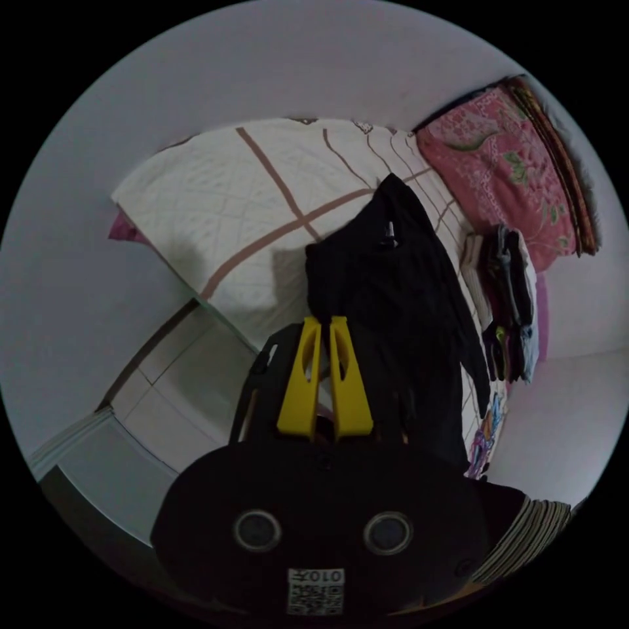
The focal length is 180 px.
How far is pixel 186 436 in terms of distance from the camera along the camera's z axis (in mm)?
907

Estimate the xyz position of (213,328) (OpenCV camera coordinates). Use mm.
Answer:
(-708, 59, 1136)

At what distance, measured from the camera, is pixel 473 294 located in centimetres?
73.5

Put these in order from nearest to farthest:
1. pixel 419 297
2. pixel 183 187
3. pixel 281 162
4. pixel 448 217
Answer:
1. pixel 183 187
2. pixel 281 162
3. pixel 419 297
4. pixel 448 217

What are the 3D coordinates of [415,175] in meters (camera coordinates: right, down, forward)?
(0.477, -0.701, 0.653)

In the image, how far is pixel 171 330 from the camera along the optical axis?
968 millimetres

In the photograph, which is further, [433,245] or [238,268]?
[433,245]

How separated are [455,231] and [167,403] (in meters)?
2.032

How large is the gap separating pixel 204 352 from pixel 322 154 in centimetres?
123.0

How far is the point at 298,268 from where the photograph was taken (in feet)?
1.063

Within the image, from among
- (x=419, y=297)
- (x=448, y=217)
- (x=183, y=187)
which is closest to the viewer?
(x=183, y=187)

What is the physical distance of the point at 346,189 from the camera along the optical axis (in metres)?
0.374

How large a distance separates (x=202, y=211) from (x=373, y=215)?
0.370 m

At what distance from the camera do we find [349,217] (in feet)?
1.243

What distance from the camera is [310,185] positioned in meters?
0.328

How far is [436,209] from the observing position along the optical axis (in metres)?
0.695

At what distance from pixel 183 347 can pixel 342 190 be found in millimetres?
1230

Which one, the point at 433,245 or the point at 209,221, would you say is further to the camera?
the point at 433,245

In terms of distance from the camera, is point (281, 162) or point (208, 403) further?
point (208, 403)

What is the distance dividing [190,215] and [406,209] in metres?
0.563

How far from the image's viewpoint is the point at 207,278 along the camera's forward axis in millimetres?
266

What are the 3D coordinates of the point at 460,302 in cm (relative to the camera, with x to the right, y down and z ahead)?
(55.8, -6.8, 58.7)

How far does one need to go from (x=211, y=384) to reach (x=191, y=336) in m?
0.350
